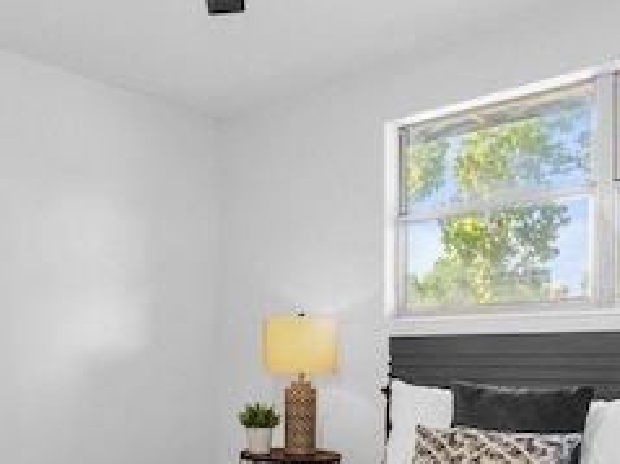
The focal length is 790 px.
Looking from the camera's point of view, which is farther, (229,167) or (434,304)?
(229,167)

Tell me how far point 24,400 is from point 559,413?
238 centimetres

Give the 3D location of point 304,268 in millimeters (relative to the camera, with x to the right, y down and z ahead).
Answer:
(-39, 208, 4284)

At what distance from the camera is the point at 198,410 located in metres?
4.47

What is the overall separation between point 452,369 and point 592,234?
2.61 feet

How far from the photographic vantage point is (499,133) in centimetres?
384

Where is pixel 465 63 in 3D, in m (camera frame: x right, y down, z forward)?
(0.68, -0.73, 3.82)

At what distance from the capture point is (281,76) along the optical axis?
4220mm

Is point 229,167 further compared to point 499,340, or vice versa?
point 229,167

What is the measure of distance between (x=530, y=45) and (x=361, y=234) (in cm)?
113

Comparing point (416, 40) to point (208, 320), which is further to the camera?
point (208, 320)

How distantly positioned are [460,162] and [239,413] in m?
1.71

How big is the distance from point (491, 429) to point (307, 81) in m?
2.19

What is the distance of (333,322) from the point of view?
396cm

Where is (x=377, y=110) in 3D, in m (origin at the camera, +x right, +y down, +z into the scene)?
(0.31, -0.57, 4.11)

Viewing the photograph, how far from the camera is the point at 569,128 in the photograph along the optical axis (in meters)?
3.63

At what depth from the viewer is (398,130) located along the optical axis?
4.13m

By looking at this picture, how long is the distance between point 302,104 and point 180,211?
35.0 inches

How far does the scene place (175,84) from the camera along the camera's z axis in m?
4.27

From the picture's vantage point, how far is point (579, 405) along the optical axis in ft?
9.03

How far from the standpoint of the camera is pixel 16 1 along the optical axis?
331cm
